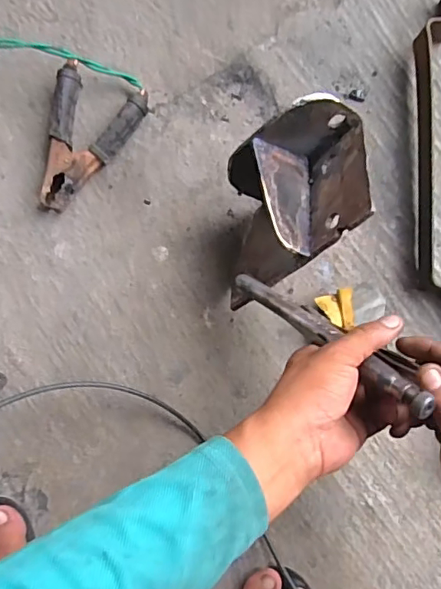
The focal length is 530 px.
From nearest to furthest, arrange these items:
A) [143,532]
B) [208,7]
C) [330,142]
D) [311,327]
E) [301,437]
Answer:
[143,532], [301,437], [311,327], [330,142], [208,7]

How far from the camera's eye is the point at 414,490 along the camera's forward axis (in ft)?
1.713

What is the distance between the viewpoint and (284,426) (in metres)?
0.325

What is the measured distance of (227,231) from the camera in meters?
0.553

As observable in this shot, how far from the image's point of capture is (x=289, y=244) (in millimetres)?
428

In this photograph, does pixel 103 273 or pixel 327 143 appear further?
pixel 103 273

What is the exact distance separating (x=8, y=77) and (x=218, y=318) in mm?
324

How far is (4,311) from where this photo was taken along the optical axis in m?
0.551

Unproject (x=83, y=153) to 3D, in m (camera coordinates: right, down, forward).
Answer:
(-0.133, -0.137, 0.541)

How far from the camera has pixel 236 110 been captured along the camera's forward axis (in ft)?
1.857

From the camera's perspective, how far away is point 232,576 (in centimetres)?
52.5

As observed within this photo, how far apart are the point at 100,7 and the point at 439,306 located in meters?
0.465

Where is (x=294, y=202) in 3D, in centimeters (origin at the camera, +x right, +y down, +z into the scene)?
(6.3, -7.7, 44.9)

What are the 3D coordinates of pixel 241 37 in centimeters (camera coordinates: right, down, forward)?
(2.4, -26.7, 57.3)

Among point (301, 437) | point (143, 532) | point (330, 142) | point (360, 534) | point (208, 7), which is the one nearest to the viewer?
point (143, 532)

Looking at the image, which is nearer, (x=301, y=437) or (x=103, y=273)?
(x=301, y=437)

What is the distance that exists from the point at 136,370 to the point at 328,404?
26.5 centimetres

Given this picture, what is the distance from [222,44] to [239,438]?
42.7cm

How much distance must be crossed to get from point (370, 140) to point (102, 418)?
15.82 inches

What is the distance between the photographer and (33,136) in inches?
22.37

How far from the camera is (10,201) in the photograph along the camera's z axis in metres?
0.560

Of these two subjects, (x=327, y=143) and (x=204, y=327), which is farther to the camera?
(x=204, y=327)

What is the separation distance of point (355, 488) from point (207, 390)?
0.607 feet
